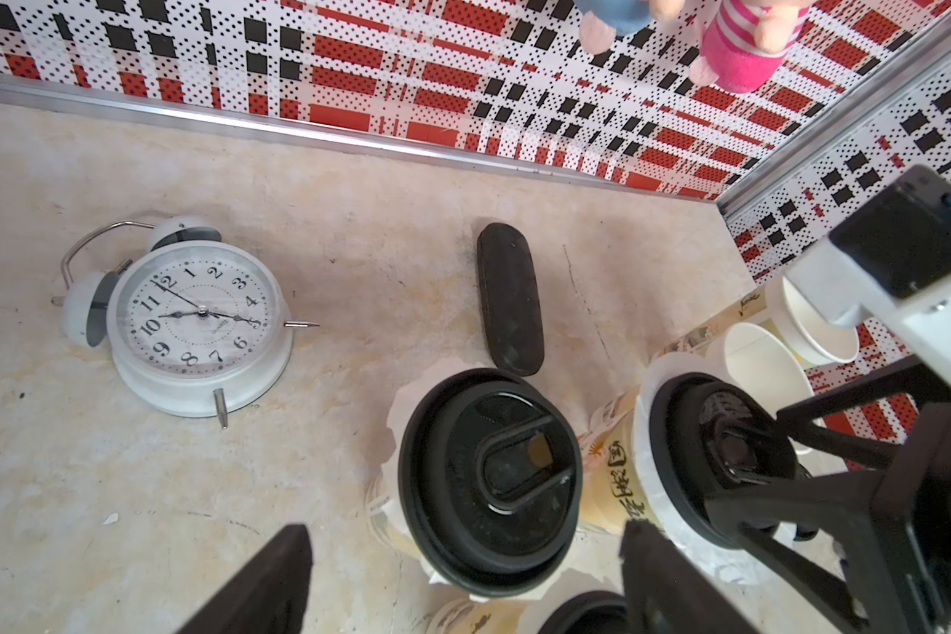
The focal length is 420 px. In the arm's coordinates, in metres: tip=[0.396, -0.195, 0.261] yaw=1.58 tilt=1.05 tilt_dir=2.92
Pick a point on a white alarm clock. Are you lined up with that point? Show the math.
White alarm clock: pixel (201, 321)
Spot straight below the gripper: (333, 564)
Offset right in the image ≈ -0.116 m
Offset up in the image ≈ 0.135 m
Image right, in the arm's axes = (cos(yaw), sin(yaw)) = (cos(1.58), sin(1.58)) = (-0.009, 1.000)
Image up, in the arm's axes = (-sin(yaw), cos(yaw)) = (-1.000, -0.009)
Move = offset right * image right + offset up * image up = -0.116 * (-0.009, 1.000) + 0.135 * (-1.000, -0.009) = (-0.134, -0.117) m
New position = tip + move = (0.396, -0.195) + (-0.134, -0.117) = (0.262, -0.312) m
Length of the move = sqrt((-0.134)^2 + (-0.117)^2) = 0.178 m
Lined up (within 0.02 m)? 0.178 >= 0.02, so no
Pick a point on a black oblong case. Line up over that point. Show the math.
Black oblong case: pixel (510, 299)
Spot straight below the gripper: (333, 564)
Offset right in the image ≈ 0.132 m
Offset up in the image ≈ 0.215 m
Image right, in the arm's axes = (cos(yaw), sin(yaw)) = (cos(1.58), sin(1.58)) = (-0.009, 1.000)
Image up, in the arm's axes = (-sin(yaw), cos(yaw)) = (-1.000, -0.009)
Move = offset right * image right + offset up * image up = 0.132 * (-0.009, 1.000) + 0.215 * (-1.000, -0.009) = (-0.216, 0.130) m
New position = tip + move = (0.396, -0.195) + (-0.216, 0.130) = (0.180, -0.065) m
Length of the move = sqrt((-0.216)^2 + 0.130^2) = 0.252 m
Lined up already (within 0.02 m)? 0.252 >= 0.02, so no
